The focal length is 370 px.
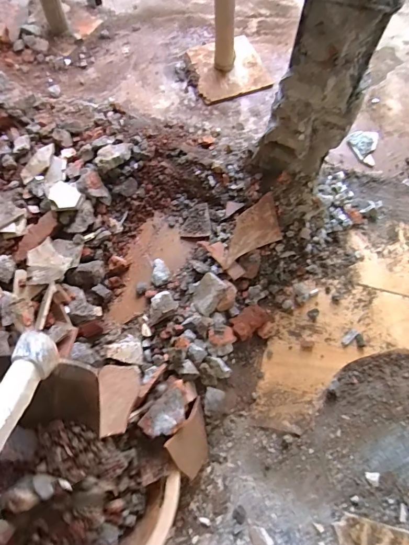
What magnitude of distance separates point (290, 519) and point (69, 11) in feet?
5.243

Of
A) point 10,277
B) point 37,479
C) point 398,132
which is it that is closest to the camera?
point 37,479

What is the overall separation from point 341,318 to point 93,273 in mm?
603

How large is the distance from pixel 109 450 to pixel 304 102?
0.750 metres

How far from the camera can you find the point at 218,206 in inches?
37.84

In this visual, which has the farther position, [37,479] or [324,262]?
[324,262]

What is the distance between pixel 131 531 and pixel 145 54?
1.329 metres

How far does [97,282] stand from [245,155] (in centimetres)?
48.7

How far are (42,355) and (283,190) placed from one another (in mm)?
655

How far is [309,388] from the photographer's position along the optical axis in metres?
0.836

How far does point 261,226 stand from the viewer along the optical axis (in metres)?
0.885

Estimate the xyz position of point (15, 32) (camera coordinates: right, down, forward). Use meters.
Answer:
(-0.614, -0.779, 1.206)

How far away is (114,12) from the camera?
1.269m

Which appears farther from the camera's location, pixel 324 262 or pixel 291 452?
pixel 324 262

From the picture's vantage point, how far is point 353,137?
107.4cm

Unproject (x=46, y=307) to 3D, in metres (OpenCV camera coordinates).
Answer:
(-0.347, 0.077, 0.815)

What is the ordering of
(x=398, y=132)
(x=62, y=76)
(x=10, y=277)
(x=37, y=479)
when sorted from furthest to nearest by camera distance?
(x=62, y=76) > (x=398, y=132) > (x=10, y=277) > (x=37, y=479)

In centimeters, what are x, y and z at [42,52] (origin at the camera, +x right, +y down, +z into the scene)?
(-52.3, -71.1, 120.0)

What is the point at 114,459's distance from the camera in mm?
708

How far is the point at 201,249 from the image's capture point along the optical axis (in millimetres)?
918

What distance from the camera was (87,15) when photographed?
125.2 centimetres

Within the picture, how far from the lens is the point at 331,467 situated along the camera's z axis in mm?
790

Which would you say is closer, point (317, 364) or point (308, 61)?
point (308, 61)
